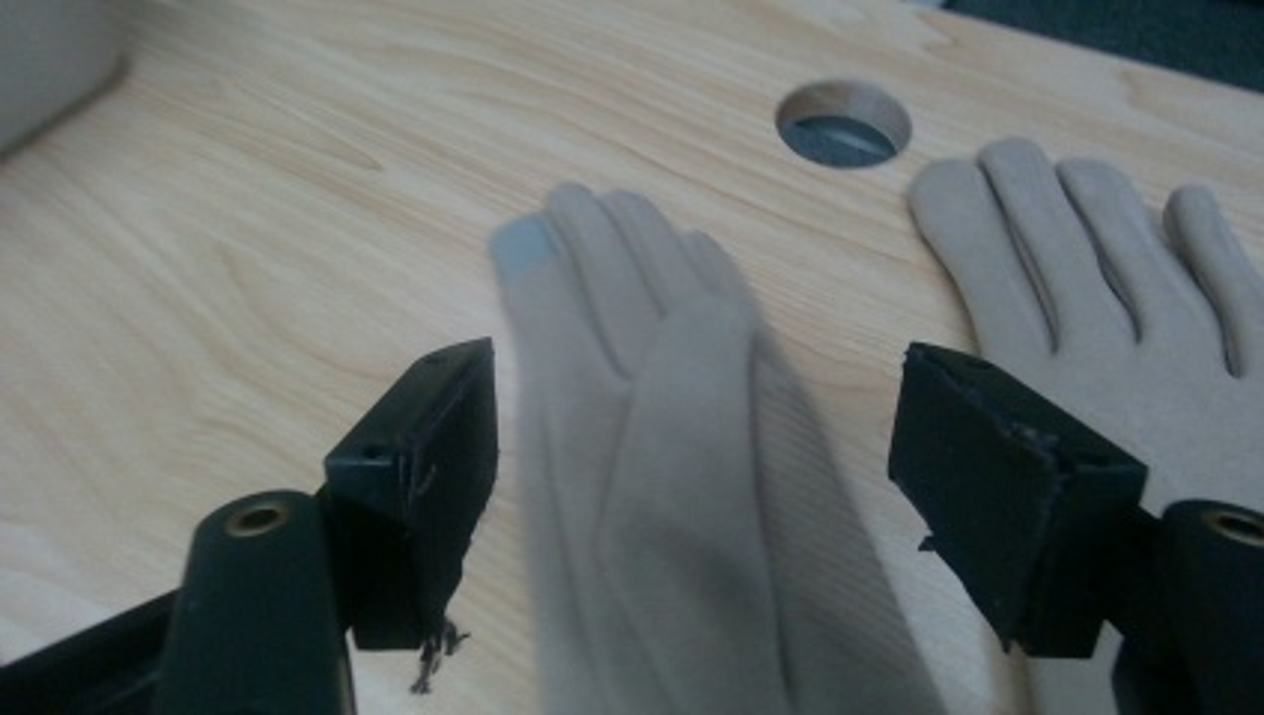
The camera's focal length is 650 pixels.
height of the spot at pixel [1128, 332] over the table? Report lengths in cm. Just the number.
2.0
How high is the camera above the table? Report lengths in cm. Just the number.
16.8
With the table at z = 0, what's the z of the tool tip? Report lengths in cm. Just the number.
6.8
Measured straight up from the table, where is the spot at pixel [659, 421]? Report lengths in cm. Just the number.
2.0
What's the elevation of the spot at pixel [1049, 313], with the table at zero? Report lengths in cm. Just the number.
1.6
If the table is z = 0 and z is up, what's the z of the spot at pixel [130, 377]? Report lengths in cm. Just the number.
0.0
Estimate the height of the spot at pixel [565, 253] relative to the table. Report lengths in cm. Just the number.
1.5
